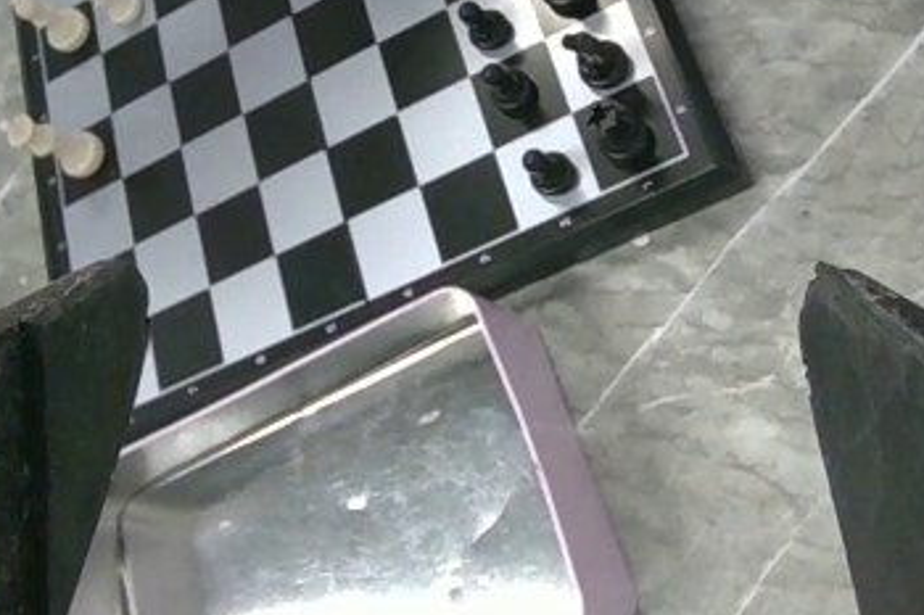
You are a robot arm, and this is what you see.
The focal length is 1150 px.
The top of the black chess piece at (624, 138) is 3.0 cm above the work surface.
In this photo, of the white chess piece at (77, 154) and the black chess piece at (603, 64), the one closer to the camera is the black chess piece.
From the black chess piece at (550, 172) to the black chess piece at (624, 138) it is 2.8 cm.
